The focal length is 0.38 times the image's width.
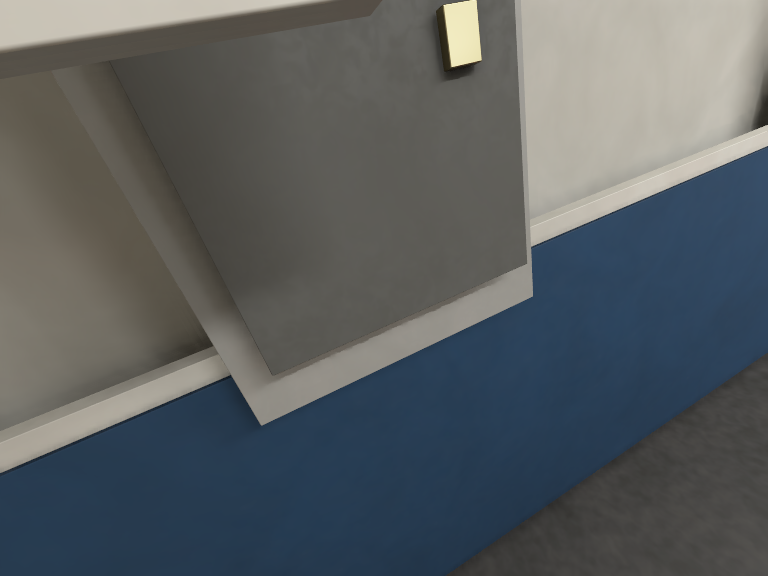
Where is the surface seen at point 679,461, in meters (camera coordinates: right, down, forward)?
(1.398, 0.821, 1.489)

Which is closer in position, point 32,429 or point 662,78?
point 32,429

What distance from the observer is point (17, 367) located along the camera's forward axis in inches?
27.16

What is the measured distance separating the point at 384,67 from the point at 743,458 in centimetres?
220.4

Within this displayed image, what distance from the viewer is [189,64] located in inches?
15.38

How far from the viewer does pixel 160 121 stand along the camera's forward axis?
1.307 feet

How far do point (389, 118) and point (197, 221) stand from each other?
0.330 meters

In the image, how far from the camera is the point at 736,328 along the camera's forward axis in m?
1.596

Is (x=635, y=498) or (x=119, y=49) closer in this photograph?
(x=119, y=49)

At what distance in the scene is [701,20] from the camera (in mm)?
1084

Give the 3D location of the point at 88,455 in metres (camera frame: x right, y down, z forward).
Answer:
(-0.594, 0.337, 0.633)

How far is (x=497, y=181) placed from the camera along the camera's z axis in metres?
0.614

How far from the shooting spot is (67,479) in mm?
633

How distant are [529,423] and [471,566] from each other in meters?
0.709

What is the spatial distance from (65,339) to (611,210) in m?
1.493

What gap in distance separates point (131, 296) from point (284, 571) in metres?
0.914

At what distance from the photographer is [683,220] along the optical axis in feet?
3.682

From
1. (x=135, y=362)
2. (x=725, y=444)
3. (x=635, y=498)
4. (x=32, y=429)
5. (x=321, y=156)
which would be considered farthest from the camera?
(x=725, y=444)

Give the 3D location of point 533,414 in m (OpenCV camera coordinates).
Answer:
(0.557, 0.472, 1.173)

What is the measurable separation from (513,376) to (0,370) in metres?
1.323

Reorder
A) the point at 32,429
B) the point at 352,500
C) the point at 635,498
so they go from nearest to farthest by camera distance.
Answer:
1. the point at 32,429
2. the point at 352,500
3. the point at 635,498

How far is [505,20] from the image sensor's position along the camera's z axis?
51.7cm

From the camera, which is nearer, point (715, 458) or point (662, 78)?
point (662, 78)
